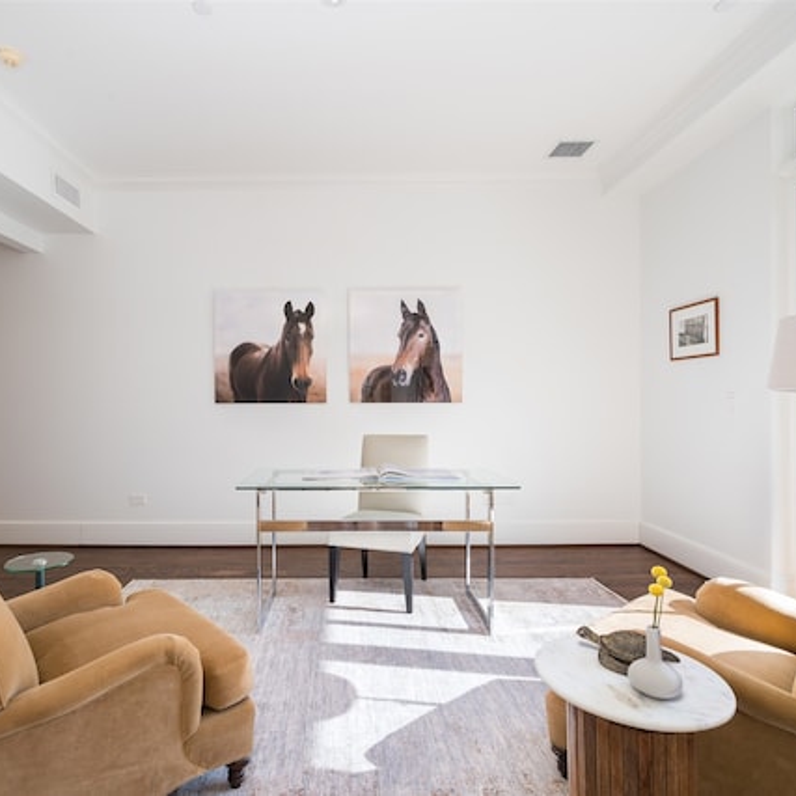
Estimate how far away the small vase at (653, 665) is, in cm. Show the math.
Opposite edges: (647, 627), (680, 697)
Real size ≈ 18.7 cm
Apparent size = √((680 - 647)² + (697 - 627)²) = 77 px
Focal length ≈ 540 px
Depth = focal length × real size / apparent size = 540 × 18.7 / 77 = 131.1 cm
